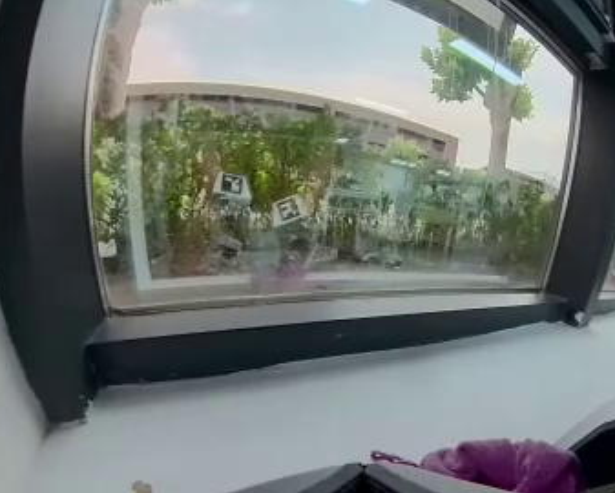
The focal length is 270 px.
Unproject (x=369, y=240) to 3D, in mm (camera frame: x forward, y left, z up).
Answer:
(415, -92, 12)

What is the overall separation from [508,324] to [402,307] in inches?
9.49

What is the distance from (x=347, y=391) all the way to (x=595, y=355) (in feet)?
1.626

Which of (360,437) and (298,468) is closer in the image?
(298,468)

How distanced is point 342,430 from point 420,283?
12.39 inches

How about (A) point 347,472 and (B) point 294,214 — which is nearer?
(A) point 347,472

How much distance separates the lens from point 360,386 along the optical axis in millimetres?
262

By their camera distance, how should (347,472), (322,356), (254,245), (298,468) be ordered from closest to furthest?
(347,472) → (298,468) → (322,356) → (254,245)

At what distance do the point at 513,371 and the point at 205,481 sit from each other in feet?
1.264

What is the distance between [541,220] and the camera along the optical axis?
0.512m

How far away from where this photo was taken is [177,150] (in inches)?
13.09

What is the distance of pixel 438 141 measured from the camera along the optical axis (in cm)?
42.2

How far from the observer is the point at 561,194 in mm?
509

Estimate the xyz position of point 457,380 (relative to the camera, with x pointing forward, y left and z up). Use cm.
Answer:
(26.8, -17.8, -15.3)

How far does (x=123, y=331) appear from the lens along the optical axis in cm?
26.6

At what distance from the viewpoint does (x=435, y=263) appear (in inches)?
17.85

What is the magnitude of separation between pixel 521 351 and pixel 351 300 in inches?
11.46

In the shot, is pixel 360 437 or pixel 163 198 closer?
pixel 360 437

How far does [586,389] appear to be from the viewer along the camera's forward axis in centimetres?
22.6

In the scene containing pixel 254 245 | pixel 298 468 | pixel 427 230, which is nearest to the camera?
pixel 298 468

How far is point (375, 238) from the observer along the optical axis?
417 millimetres

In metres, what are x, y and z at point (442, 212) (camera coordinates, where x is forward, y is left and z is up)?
(0.444, -0.223, 0.066)

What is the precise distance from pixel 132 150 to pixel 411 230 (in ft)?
1.299
